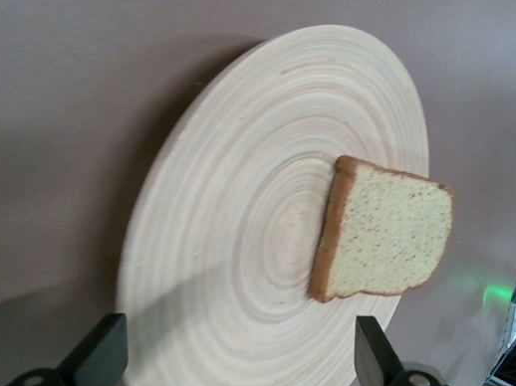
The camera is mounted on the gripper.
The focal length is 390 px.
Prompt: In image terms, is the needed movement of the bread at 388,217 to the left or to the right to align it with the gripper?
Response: left

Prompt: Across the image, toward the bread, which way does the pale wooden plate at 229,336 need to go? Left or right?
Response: right

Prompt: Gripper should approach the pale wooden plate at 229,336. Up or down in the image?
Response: down

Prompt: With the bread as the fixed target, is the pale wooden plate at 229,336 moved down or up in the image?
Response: up

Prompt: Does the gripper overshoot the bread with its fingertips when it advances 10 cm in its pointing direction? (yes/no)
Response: no

